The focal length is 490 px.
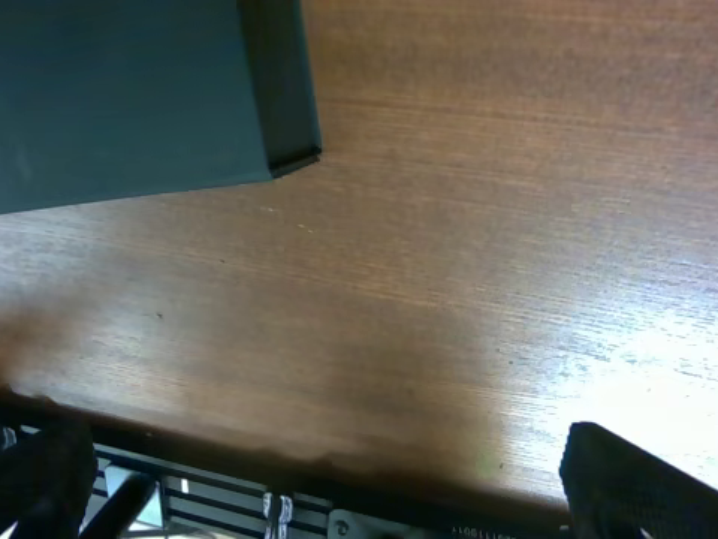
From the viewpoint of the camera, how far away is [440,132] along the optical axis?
25.4 centimetres

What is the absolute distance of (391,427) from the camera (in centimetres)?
32.0

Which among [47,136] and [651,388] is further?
[651,388]

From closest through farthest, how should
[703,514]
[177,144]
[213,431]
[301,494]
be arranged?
[703,514] → [177,144] → [301,494] → [213,431]

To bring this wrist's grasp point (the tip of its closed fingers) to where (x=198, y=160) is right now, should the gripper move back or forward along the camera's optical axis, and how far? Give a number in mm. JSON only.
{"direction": "forward", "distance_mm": 98}

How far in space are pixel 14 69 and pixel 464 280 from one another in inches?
9.42

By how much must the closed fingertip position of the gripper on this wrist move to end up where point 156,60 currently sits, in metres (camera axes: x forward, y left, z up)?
(0.088, 0.072, 0.116)

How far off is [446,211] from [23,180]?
0.208 meters

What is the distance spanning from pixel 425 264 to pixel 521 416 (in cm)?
11.2

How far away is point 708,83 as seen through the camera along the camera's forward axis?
8.92 inches

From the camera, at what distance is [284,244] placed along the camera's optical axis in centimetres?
29.0

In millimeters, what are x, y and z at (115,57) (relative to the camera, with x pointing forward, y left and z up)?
(185, 96, 84)

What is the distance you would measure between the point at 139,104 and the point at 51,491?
15.7 centimetres

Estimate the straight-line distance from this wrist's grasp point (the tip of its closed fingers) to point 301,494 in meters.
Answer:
0.265

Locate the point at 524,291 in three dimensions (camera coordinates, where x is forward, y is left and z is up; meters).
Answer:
(0.274, -0.091, -0.012)

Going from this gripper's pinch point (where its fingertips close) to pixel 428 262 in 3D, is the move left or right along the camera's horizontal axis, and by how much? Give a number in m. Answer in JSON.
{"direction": "right", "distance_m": 0.045}

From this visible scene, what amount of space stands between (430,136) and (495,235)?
0.209 feet

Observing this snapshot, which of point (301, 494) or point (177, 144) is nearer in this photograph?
point (177, 144)

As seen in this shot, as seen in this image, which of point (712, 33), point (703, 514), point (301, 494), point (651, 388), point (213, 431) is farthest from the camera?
point (213, 431)

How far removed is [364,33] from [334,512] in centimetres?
29.1

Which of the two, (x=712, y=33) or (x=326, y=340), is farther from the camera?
(x=326, y=340)

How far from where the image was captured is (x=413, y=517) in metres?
0.317

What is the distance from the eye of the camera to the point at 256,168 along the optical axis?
0.622ft

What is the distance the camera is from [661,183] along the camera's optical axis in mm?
244

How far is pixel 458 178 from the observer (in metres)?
0.260

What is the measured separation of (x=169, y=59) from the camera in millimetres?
182

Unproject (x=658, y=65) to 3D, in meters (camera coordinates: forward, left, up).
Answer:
(0.228, -0.136, 0.093)
